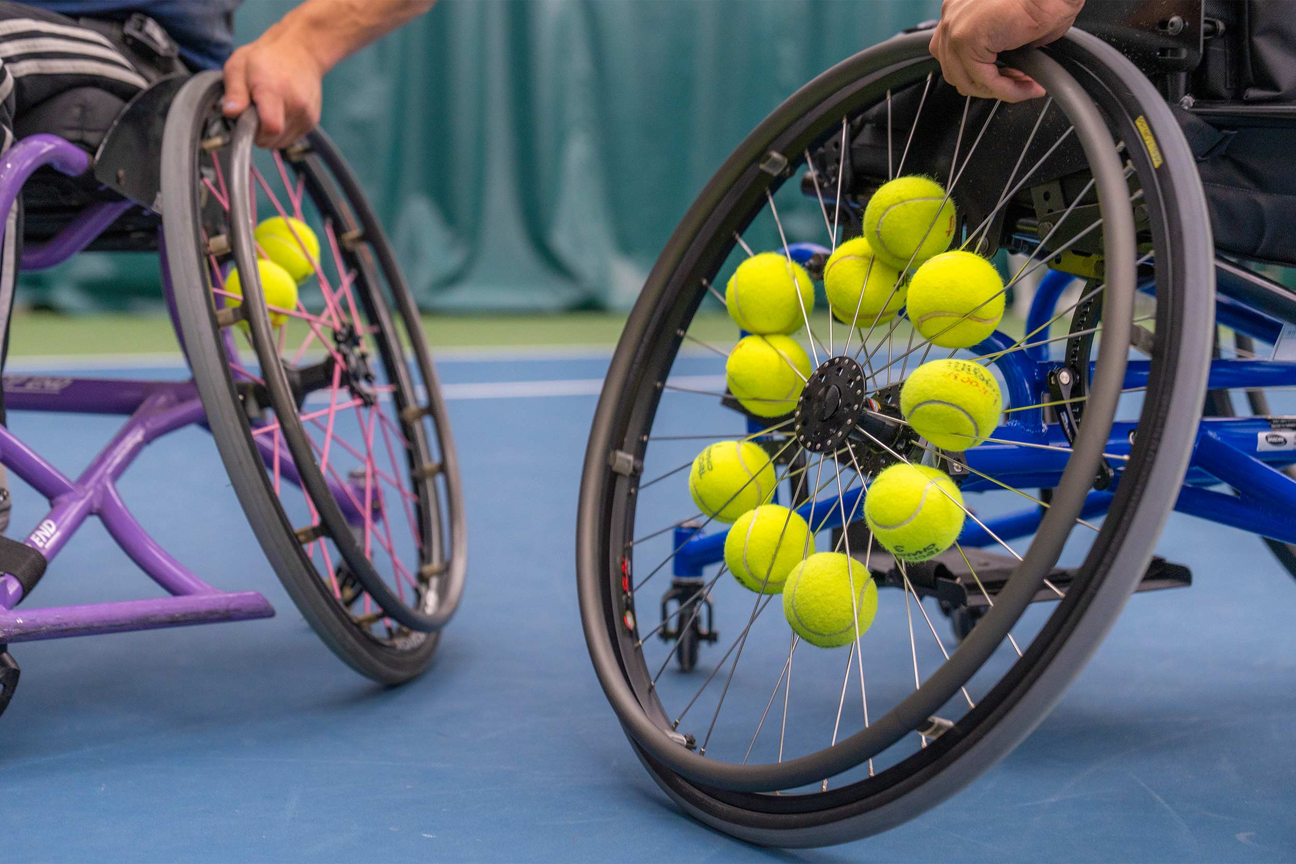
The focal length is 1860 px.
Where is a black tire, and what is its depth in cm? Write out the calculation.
Position in the image: (1089, 582)
Edge pixels: (719, 828), (1134, 70)
Apparent size = √((1134 − 719)² + (828 − 70)²) = 864 px
Actual size ≈ 54.4 cm
Depth = focal length × actual size ÷ apparent size = 1860 × 54.4 ÷ 864 = 117.1 cm
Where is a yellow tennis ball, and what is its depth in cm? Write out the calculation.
Position in the image: (830, 598)
Edge pixels: (793, 567), (866, 631)
Apparent size = √((866 − 793)² + (631 − 567)²) = 97 px
Actual size ≈ 6.7 cm
Depth = focal length × actual size ÷ apparent size = 1860 × 6.7 ÷ 97 = 128.5 cm
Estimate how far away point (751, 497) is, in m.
1.412
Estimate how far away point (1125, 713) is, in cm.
157.0
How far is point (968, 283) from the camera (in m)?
1.249
